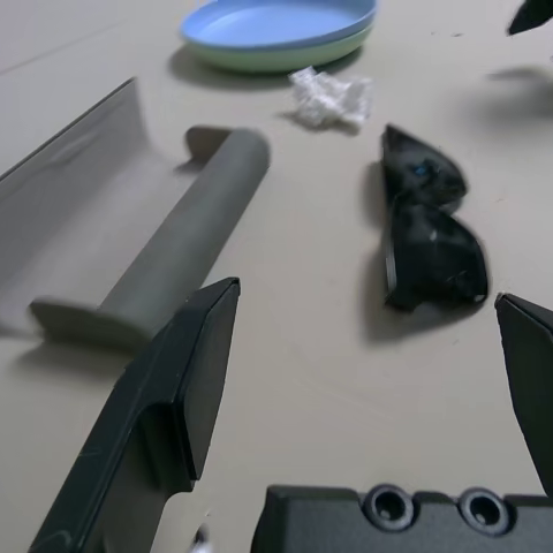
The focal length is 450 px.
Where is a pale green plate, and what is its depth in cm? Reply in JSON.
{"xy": [304, 52], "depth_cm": 38.8}
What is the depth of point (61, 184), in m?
0.225
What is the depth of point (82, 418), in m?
0.175
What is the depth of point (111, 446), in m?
0.070
